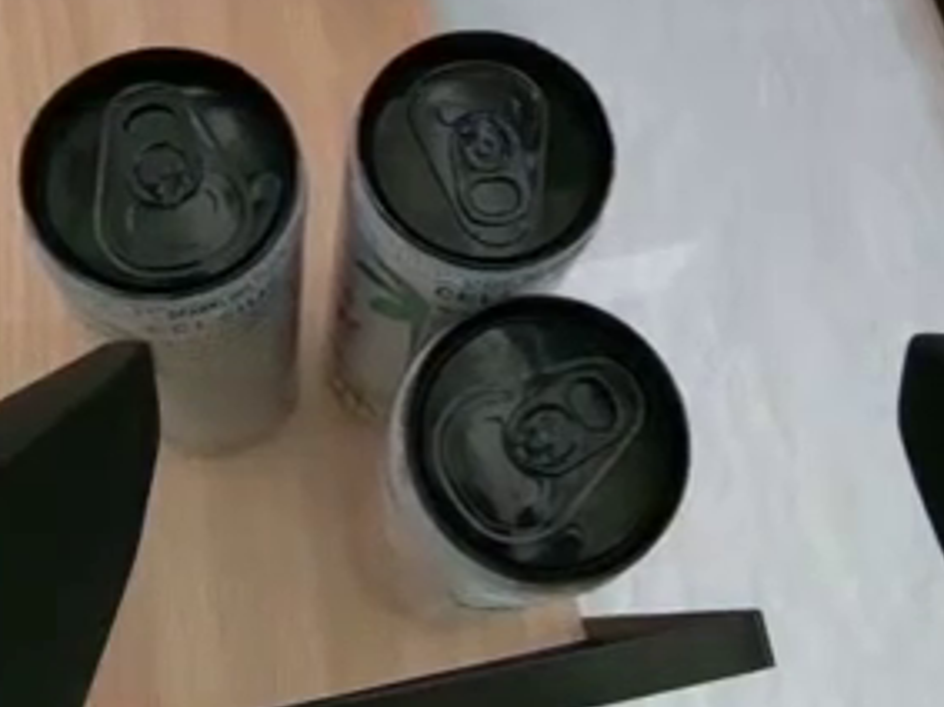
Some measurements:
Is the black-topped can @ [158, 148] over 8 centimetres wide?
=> no
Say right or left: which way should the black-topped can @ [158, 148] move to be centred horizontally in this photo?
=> right
